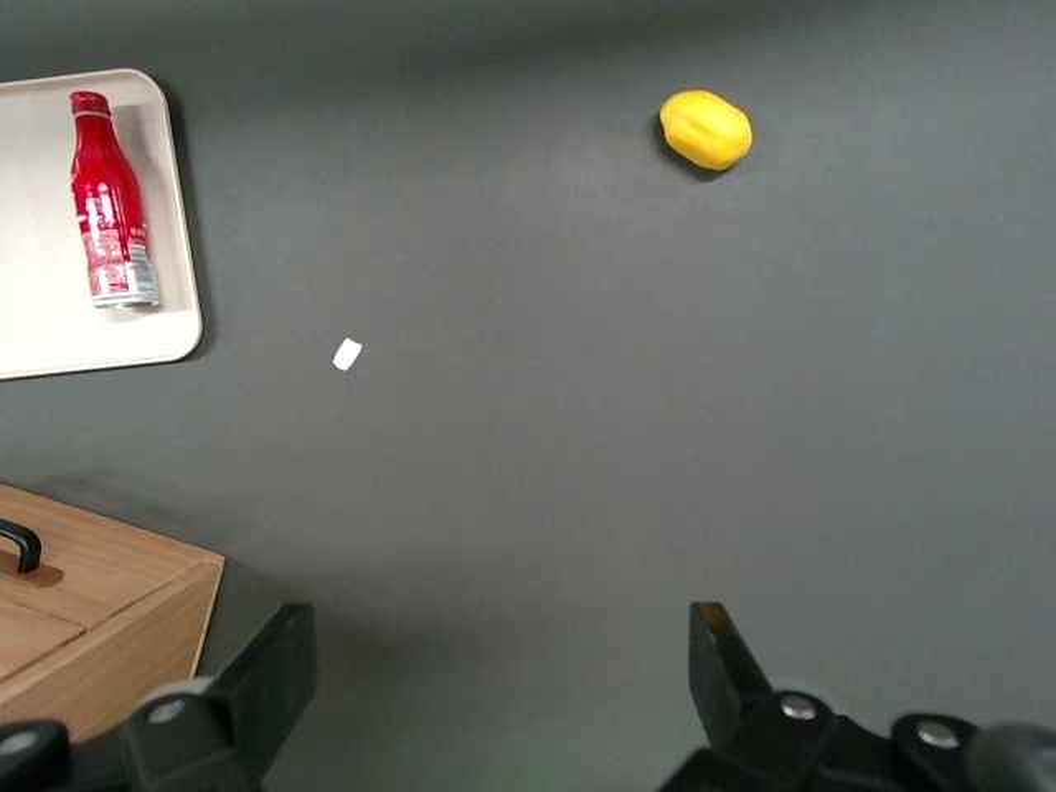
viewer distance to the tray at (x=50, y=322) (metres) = 0.611
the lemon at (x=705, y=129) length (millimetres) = 83
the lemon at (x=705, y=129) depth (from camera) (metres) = 0.540
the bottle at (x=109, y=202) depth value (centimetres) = 56.7
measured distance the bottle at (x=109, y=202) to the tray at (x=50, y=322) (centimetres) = 14.3
